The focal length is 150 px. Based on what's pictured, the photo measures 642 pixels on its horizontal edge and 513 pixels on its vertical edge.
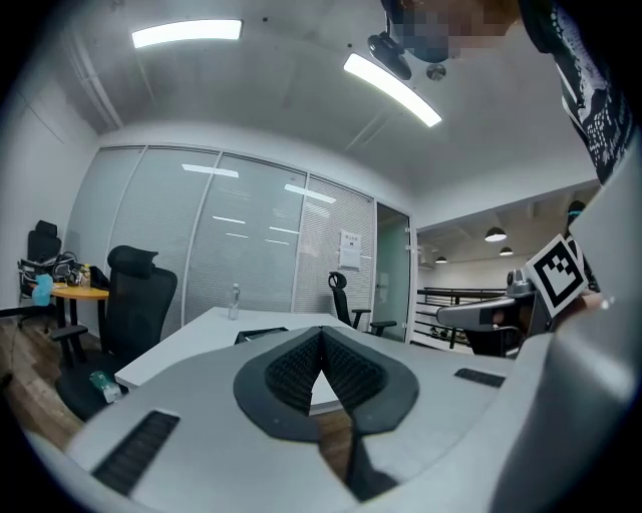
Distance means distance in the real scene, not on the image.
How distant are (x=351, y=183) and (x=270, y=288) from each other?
70.22 inches

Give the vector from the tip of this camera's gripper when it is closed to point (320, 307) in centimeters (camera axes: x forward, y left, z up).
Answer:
(154.9, -1.4, -53.3)

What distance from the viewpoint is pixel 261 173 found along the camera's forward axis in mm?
1545

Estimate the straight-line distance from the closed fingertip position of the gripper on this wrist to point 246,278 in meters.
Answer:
1.473

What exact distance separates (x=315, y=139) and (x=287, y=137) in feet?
1.382

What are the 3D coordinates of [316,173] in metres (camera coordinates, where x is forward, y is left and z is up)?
(1.804, 0.027, 1.058)

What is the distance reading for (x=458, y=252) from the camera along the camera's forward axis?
3.204 m

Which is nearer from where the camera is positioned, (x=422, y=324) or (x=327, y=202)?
(x=327, y=202)

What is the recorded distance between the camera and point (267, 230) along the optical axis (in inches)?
59.73

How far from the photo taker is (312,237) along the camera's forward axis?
1710 millimetres

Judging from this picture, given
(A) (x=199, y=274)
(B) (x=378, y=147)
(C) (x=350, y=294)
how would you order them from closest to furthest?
1. (A) (x=199, y=274)
2. (C) (x=350, y=294)
3. (B) (x=378, y=147)

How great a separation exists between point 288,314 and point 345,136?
2.707 meters

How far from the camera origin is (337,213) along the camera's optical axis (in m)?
1.884

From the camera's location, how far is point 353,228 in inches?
76.99

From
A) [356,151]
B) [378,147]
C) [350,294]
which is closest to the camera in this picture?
[350,294]

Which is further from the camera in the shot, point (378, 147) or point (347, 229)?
point (378, 147)

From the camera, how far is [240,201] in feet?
4.689

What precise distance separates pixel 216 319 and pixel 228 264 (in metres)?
0.670

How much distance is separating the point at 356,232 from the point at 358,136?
4.608 ft

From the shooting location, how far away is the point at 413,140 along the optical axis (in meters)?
2.163

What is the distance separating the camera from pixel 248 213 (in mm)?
1454

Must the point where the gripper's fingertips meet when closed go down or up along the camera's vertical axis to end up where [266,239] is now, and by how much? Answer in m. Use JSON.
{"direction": "up", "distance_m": 0.215}

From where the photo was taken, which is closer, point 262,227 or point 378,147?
point 262,227

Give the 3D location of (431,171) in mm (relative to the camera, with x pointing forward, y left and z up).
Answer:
(2321, -2218, 1648)

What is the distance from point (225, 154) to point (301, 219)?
120.2 centimetres

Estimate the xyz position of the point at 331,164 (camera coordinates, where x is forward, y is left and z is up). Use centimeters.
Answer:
(194.9, -18.4, 129.4)

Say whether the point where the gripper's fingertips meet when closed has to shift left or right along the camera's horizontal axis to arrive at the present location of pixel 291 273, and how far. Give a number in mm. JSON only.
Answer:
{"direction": "left", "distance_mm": 295}
